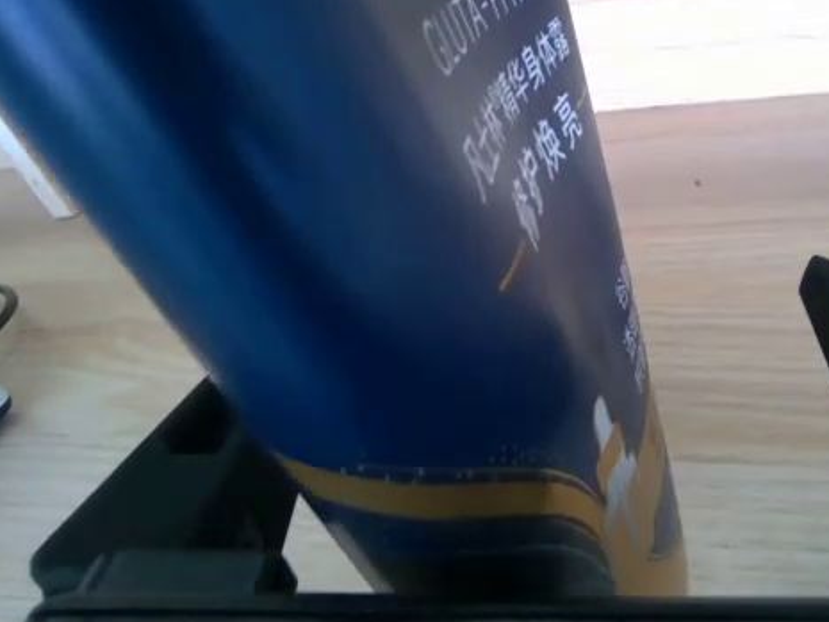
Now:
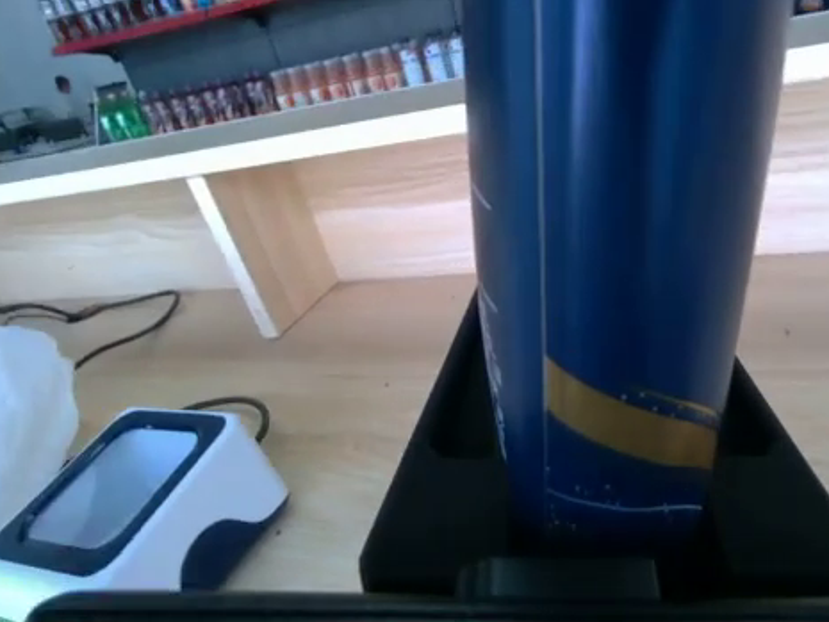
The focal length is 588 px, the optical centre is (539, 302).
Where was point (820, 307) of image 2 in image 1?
[736, 156]
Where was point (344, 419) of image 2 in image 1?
[124, 307]
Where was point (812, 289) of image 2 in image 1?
[727, 137]
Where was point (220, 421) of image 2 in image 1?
out of view
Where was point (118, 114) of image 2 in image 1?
out of view
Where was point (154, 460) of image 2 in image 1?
out of view
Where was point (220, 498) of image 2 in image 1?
out of view
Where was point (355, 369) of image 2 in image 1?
hidden
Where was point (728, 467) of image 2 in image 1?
on the gripper
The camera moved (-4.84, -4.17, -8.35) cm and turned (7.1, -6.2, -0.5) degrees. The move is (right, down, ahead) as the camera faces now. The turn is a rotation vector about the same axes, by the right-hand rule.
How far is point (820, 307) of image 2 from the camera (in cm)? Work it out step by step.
In image 1: (736, 156)
Lens distortion: small
Without the rotation = (736, 156) rotated by (-7.1, 6.2, 0.5) degrees = (805, 229)
Parallax in y = 229 - 307 = -78 px
Pixels from centre = 229 - 302 = -73 px
Depth = (focal length × move down - pixels from centre × move ahead) / parallax = (588 × (-4.17) - (-73) × (-8.35)) / (-78) = (-2451.96 - 609.55) / (-78) = -3061.51 / (-78) = 39.3 cm
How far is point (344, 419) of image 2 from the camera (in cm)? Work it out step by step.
In image 1: (124, 307)
Lens distortion: small
Without the rotation = (124, 307) rotated by (-7.1, 6.2, 0.5) degrees = (210, 374)
Parallax in x = 210 - 344 = -134 px
Pixels from centre = 210 - 539 = -329 px
Depth = (focal length × move right - pixels from centre × move ahead) / parallax = (588 × (-4.84) - (-329) × (-8.35)) / (-134) = (-2845.92 - 2747.15) / (-134) = -5593.07 / (-134) = 41.7 cm
